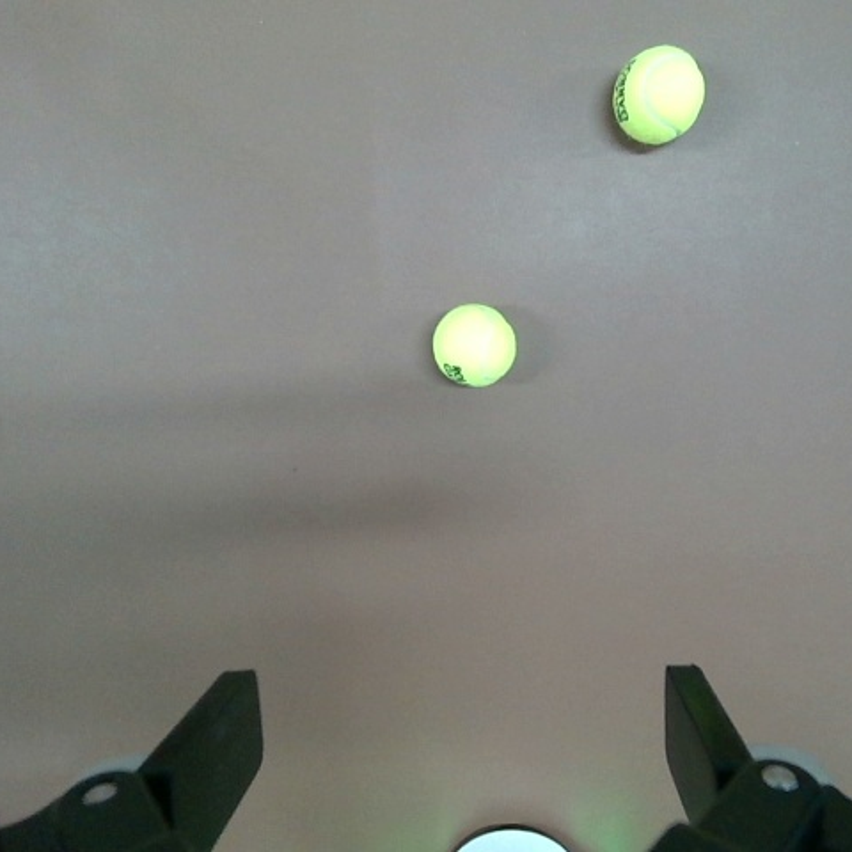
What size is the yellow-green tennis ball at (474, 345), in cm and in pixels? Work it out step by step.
True size ≈ 6.6 cm
Opposite edges: (474, 304), (474, 386)
Size in the image = 386 - 304 = 82 px
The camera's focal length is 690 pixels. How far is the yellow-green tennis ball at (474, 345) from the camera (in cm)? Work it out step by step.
Distance = focal length × true size / size in the image = 690 × 6.6 / 82 = 55.5 cm
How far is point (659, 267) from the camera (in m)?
0.584
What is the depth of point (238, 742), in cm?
13.9
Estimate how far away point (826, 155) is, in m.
0.564
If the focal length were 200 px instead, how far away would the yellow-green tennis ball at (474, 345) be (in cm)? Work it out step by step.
Distance = focal length × true size / size in the image = 200 × 6.6 / 82 = 16.1 cm
